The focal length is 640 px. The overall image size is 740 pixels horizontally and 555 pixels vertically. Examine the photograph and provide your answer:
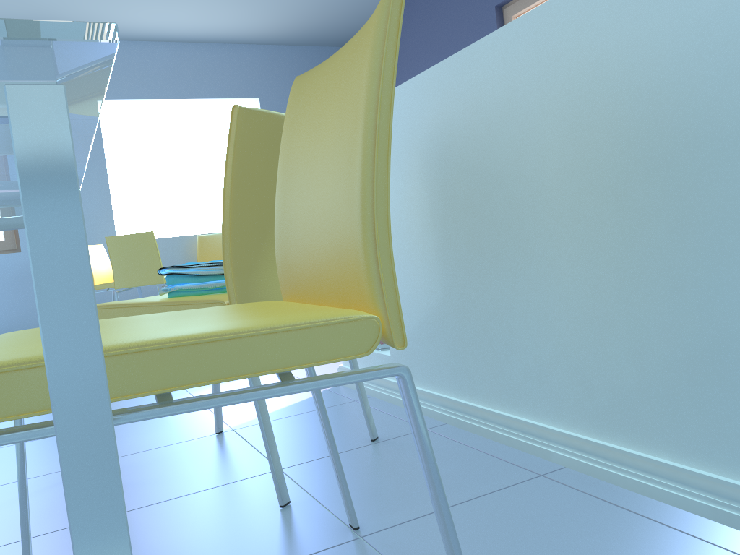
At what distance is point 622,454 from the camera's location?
40.4 inches

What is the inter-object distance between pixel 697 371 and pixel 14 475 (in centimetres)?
146

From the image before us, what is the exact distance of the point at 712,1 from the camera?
2.64 feet

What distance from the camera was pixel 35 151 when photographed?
37cm

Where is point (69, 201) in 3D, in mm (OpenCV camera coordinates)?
(-177, -45, 378)

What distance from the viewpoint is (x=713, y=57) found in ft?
2.67

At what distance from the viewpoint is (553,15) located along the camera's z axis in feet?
3.44

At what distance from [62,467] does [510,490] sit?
849 millimetres

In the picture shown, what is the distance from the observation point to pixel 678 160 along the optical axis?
878 mm

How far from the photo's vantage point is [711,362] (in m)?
0.87

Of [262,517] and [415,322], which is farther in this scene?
[415,322]

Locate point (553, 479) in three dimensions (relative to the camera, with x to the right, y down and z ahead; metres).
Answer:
(0.31, 0.35, 1.10)

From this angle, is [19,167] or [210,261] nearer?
[19,167]

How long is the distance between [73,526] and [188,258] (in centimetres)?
581

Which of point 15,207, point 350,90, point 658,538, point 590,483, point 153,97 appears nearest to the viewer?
point 350,90

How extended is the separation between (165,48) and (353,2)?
180 cm

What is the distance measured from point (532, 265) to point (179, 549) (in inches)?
30.1

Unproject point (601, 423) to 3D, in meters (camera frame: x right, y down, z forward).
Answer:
(0.39, 0.24, 1.07)

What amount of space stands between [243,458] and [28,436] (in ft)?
3.16

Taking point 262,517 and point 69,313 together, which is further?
point 262,517

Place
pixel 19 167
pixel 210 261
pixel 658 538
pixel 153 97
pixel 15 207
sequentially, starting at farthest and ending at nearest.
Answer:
pixel 153 97, pixel 210 261, pixel 15 207, pixel 658 538, pixel 19 167

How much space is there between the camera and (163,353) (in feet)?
1.77

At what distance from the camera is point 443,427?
1470 mm
